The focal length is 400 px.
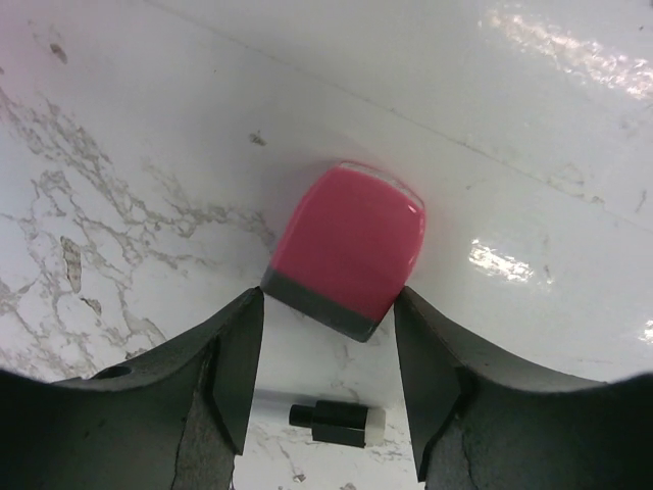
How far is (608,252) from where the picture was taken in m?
0.133

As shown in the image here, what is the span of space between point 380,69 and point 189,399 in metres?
0.107

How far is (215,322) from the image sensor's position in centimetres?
10.7

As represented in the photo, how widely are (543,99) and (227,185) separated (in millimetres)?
109

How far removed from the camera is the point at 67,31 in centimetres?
13.9

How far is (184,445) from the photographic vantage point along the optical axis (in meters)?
0.071

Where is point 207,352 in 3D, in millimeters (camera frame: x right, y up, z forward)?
(-27, -23, 87)

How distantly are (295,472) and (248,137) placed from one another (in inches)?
6.34

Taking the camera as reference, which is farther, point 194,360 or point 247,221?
point 247,221

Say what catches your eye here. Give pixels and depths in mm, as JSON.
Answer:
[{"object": "pink-grey eraser", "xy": [352, 246], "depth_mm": 128}]

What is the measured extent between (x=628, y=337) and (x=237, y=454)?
0.138 m

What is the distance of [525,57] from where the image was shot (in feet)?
0.385

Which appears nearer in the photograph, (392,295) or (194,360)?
(194,360)

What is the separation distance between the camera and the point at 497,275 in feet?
0.468

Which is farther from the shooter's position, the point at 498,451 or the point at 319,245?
the point at 319,245

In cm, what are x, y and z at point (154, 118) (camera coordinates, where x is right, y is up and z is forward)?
(-6.5, 4.6, 14.5)

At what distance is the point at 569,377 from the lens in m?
0.072

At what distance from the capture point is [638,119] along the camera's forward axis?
0.386 ft
